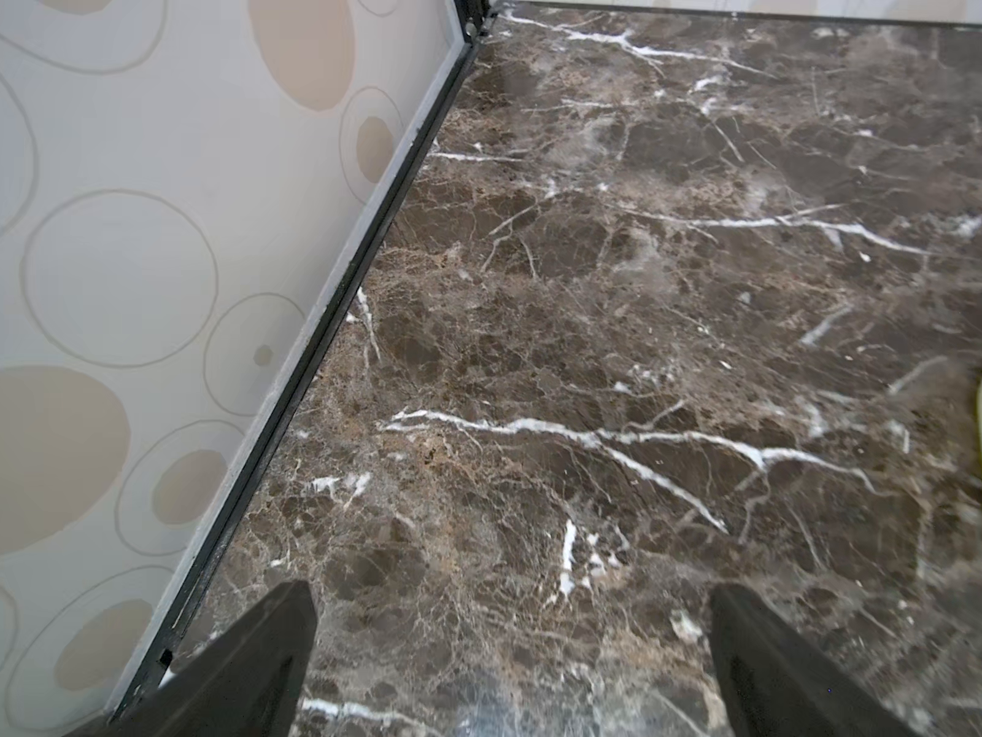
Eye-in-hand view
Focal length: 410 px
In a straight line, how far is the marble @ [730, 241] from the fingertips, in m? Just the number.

0.297

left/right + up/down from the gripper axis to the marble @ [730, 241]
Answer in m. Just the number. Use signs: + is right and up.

(0.162, 0.029)

